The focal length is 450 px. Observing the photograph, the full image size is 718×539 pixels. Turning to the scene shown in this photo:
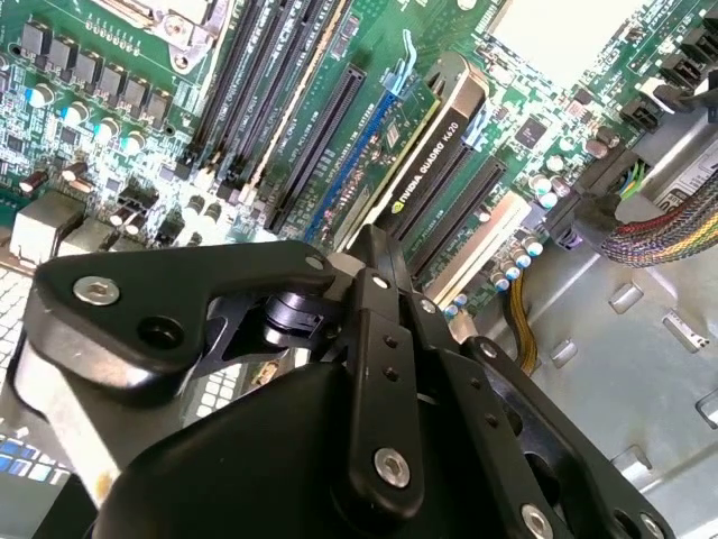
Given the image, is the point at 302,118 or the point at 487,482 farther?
the point at 302,118

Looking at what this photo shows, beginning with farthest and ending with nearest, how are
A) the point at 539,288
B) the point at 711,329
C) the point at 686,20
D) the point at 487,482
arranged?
the point at 539,288 → the point at 686,20 → the point at 711,329 → the point at 487,482

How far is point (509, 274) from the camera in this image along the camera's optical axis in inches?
9.69

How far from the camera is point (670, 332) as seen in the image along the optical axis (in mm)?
172

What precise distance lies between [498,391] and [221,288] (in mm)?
68

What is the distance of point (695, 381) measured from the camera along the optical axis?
0.156m

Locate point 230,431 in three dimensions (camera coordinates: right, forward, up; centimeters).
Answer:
(-1.9, 6.5, -2.4)

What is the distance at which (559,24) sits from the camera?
181 mm

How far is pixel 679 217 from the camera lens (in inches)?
6.07

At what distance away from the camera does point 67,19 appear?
0.182 metres

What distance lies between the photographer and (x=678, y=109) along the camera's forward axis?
7.80 inches

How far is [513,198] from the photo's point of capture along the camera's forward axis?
222 millimetres

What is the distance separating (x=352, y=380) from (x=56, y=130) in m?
0.208

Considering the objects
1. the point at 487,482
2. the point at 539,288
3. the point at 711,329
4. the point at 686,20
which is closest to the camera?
the point at 487,482

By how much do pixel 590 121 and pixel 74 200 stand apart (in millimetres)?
259

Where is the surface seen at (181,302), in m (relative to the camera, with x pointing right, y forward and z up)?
(-0.031, 0.077, -0.006)

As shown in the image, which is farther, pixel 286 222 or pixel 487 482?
pixel 286 222

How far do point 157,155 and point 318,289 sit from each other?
148 millimetres

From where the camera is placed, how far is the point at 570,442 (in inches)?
3.65

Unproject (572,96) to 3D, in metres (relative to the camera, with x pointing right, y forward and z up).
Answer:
(0.100, 0.204, 0.080)

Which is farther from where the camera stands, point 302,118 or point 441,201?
point 441,201

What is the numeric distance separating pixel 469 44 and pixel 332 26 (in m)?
0.060
